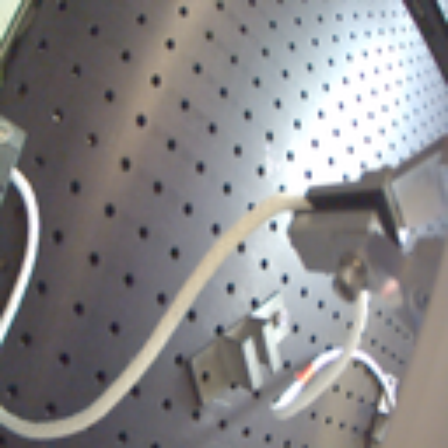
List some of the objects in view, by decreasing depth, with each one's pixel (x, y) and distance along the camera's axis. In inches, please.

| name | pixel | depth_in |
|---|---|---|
| gray metal bracket | [236, 358] | 9.9 |
| gray metal bracket | [12, 138] | 6.2 |

